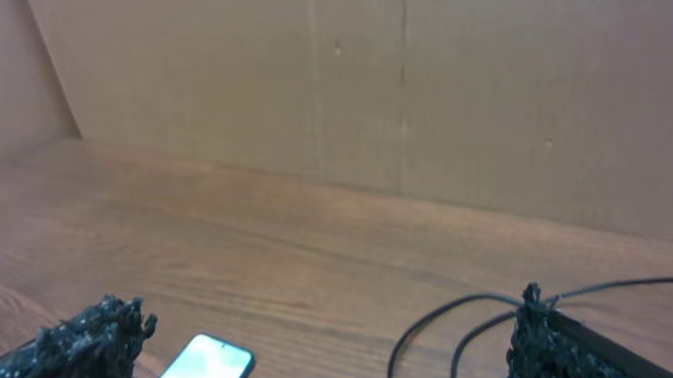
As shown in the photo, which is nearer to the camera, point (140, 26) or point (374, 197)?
point (374, 197)

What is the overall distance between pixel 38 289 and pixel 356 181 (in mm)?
468

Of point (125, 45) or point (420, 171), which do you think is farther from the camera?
point (125, 45)

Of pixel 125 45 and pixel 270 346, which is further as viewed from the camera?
pixel 125 45

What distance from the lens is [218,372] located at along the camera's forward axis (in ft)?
1.21

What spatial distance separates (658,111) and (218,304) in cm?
54.1

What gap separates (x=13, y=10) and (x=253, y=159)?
64.4cm

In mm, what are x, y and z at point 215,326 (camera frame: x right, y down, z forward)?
(-133, 150, 426)

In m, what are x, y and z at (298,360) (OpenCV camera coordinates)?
(-0.037, 0.168, 0.383)

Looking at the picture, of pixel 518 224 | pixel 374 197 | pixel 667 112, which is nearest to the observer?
pixel 667 112

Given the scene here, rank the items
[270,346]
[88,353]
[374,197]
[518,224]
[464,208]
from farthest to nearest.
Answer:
1. [374,197]
2. [464,208]
3. [518,224]
4. [270,346]
5. [88,353]

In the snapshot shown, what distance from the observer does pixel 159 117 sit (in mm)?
788

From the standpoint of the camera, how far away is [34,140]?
36.02 inches

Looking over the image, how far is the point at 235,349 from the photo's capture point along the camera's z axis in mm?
388

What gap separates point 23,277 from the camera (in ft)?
1.70

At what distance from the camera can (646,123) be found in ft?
1.44

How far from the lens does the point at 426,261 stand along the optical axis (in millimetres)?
491

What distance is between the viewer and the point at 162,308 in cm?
45.3

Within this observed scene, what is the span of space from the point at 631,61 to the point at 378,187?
0.36 meters

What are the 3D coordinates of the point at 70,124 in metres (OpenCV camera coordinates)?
(-0.664, -0.161, 0.948)

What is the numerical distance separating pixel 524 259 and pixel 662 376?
46.0 centimetres

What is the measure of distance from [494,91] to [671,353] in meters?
0.32

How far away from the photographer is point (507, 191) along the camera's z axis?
21.56 inches
